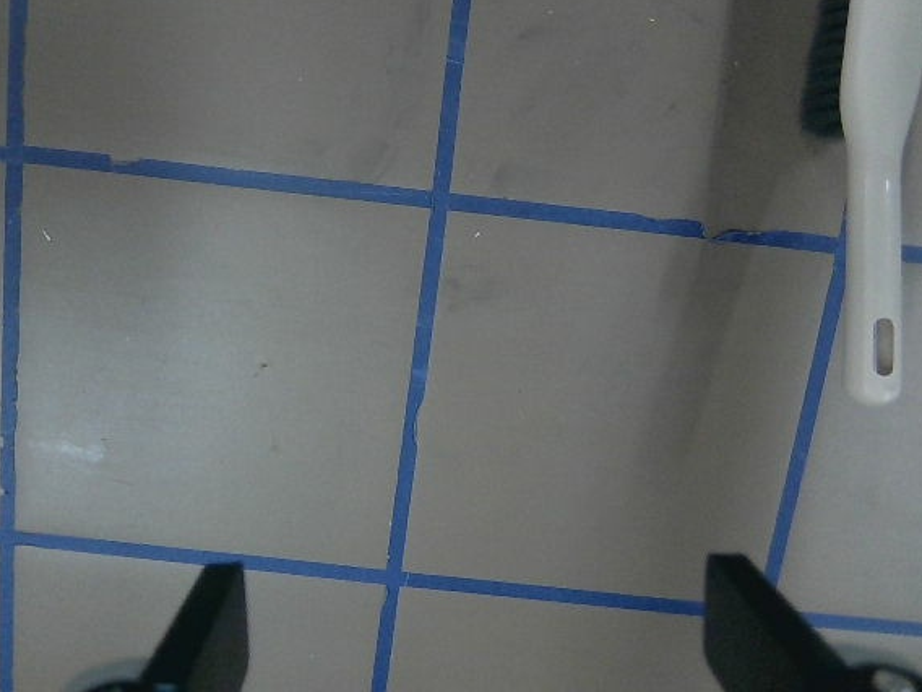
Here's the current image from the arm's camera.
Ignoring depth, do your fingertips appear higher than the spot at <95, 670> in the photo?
yep

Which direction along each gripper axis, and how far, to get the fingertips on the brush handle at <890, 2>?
213 millimeters to the right; 181 millimeters up; 220 millimeters forward

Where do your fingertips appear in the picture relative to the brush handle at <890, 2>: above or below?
below

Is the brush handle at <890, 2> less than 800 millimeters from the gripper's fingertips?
yep

